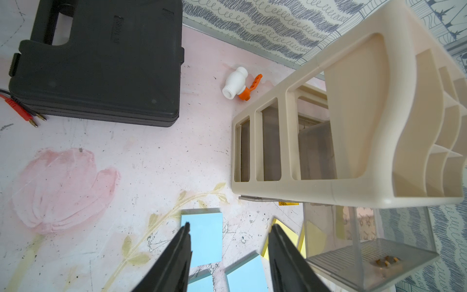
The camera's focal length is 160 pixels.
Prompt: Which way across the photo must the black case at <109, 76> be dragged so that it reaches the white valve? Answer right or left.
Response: right

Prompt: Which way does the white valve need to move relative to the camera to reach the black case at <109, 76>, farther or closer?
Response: closer

